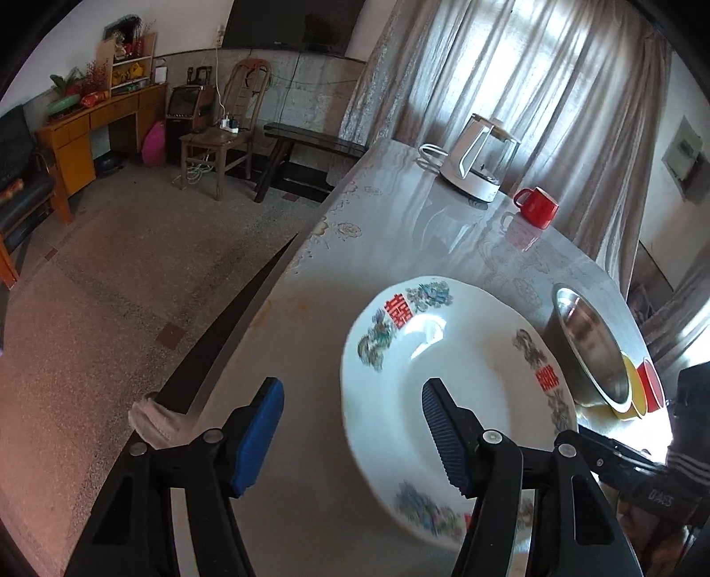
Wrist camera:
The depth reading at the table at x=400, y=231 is 30 cm.
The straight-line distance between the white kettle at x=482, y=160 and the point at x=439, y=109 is 126 cm.
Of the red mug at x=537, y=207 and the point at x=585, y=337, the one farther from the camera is the red mug at x=537, y=207.
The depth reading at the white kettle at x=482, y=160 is 43 cm.
